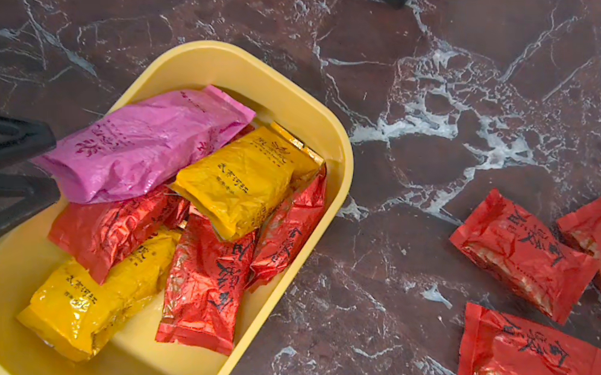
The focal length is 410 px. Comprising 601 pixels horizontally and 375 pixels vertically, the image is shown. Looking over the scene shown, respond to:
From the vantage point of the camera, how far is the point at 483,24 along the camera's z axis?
15.04 inches

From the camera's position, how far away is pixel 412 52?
0.38m

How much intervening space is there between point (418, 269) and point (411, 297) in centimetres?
2.2

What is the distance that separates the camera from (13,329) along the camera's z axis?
0.28 meters

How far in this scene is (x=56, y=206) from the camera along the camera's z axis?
0.29 meters

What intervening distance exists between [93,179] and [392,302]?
0.22 metres

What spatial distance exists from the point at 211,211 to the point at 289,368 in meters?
0.13

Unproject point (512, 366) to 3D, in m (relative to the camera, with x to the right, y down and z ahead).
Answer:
(0.153, 0.120, 0.271)

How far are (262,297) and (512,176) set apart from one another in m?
0.23

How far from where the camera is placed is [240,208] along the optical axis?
0.897 feet

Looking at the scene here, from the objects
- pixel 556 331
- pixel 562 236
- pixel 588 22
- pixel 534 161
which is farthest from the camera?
pixel 588 22

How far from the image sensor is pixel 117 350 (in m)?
0.31

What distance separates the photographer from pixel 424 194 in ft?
1.11

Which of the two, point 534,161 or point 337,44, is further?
point 337,44

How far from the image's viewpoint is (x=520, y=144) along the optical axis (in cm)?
34.7

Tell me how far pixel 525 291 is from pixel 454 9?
25.3cm

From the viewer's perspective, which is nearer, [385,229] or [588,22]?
[385,229]

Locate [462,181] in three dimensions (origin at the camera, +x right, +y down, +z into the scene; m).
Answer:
(0.140, -0.004, 0.339)

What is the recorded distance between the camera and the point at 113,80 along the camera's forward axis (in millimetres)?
379

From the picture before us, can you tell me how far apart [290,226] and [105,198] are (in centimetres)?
11.1

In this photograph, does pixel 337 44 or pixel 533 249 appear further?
pixel 337 44

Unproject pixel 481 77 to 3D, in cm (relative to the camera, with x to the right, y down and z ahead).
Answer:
(16.8, -9.4, 36.7)

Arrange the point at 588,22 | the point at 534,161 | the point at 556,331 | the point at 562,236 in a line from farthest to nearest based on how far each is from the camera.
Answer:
the point at 588,22 → the point at 534,161 → the point at 562,236 → the point at 556,331
